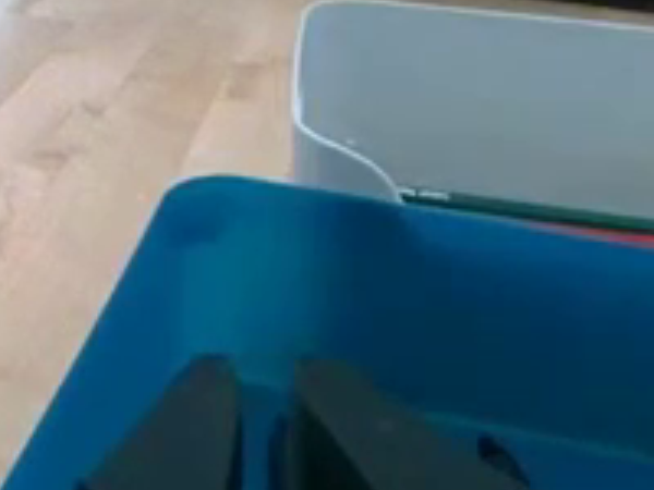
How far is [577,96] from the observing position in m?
0.426

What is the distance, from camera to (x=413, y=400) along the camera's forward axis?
1.089 feet

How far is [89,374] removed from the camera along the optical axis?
9.69 inches

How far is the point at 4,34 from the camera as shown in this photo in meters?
0.559

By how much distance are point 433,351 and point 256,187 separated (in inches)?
2.90

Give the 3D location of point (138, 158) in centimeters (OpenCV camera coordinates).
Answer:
(-8.3, -3.8, 45.7)

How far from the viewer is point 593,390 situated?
1.067ft

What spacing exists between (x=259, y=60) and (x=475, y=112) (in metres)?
0.174

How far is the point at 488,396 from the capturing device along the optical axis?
12.97 inches

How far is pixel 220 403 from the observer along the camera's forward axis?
0.304 feet

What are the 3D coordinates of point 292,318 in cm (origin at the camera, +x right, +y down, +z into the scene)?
(-1.2, 2.2, 32.0)

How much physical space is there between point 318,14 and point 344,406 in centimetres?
32.6

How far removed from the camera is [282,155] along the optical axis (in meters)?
0.477

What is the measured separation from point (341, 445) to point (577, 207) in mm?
380

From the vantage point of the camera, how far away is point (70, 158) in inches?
17.68

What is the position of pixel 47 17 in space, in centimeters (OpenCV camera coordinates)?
(-16.0, -13.0, 58.5)
